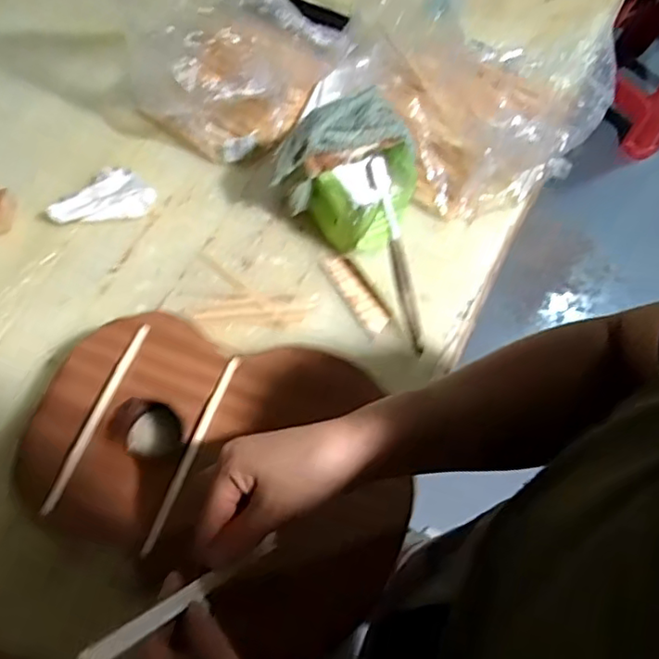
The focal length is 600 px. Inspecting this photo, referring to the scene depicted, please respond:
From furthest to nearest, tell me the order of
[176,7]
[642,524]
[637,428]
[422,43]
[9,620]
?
[422,43], [176,7], [9,620], [637,428], [642,524]

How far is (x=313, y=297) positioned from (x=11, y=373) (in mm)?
301

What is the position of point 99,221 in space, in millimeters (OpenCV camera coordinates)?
(-247, -112, 621)

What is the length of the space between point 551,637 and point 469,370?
0.180 metres

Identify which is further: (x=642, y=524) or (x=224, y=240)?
(x=224, y=240)

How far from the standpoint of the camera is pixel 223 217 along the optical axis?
25.76 inches

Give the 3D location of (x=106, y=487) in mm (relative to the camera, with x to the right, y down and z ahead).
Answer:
(-182, 129, 459)

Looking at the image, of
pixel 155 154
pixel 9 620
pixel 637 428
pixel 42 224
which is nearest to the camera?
pixel 637 428

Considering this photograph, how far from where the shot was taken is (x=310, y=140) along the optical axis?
570 millimetres

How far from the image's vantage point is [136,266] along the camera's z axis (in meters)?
0.606

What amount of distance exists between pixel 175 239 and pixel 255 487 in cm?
35.1

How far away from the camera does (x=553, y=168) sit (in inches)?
28.91

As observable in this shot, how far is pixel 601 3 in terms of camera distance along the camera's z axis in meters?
0.930

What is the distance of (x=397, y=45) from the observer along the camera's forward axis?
759 mm

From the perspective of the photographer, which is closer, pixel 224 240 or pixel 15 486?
pixel 15 486

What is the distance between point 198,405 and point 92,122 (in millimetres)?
408

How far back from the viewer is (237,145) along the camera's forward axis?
670 millimetres

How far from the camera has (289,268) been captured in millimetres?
630

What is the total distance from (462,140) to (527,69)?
0.113m

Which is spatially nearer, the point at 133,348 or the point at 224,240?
the point at 133,348

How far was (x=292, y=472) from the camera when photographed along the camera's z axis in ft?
1.191

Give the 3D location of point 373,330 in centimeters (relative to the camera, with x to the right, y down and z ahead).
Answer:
(3.8, 0.4, 60.1)

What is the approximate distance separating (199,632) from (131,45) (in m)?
0.538
